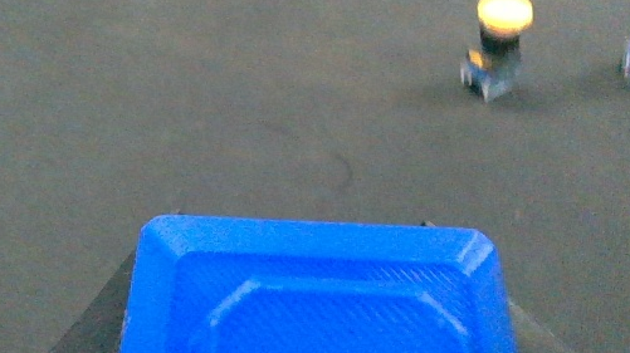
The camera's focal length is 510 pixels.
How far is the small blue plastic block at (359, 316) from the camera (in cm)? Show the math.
True size ≈ 4.8 cm
Endpoints: (126, 316), (508, 316)
Size in pixels = 508 - 126 = 382 px
Depth = focal length * true size / size in pixels = 510 * 4.8 / 382 = 6.4 cm
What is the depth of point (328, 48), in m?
0.529
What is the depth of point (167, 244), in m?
0.065
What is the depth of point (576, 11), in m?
0.526
